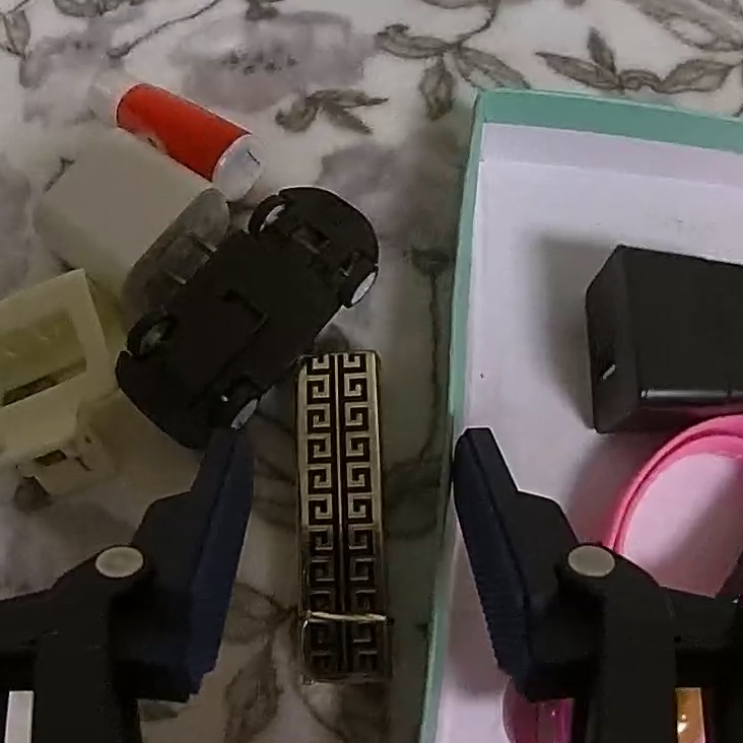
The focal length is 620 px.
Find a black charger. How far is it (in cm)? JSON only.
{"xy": [690, 341], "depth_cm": 13.0}
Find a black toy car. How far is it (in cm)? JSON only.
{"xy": [199, 359], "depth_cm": 14.1}
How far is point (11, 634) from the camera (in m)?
0.061
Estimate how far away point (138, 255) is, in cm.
15.5
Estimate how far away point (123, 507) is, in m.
0.151
